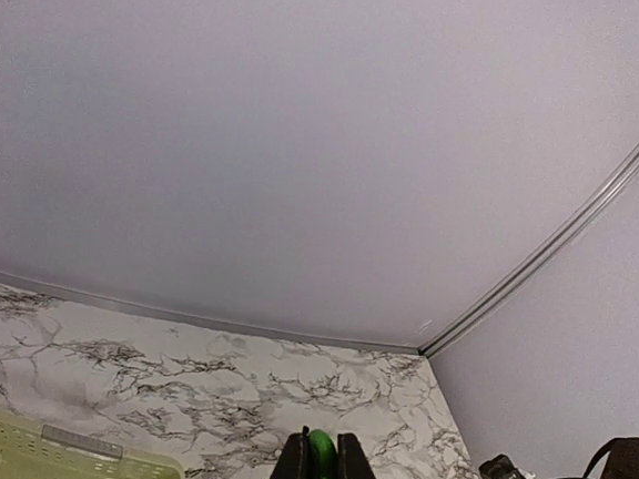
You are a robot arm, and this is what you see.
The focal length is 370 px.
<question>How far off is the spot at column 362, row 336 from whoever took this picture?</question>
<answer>That's 769 millimetres.</answer>
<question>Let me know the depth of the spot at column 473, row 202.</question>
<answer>Depth: 573 millimetres.</answer>
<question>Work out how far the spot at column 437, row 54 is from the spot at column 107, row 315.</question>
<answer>That's roughly 541 millimetres.</answer>
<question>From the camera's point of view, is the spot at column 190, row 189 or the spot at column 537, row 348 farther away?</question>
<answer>My answer is the spot at column 537, row 348.</answer>
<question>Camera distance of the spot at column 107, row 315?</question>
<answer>That's 462 millimetres.</answer>
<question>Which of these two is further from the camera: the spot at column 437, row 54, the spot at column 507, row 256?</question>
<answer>The spot at column 507, row 256.</answer>
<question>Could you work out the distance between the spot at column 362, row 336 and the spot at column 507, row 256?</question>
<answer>Straight line: 354 millimetres.</answer>
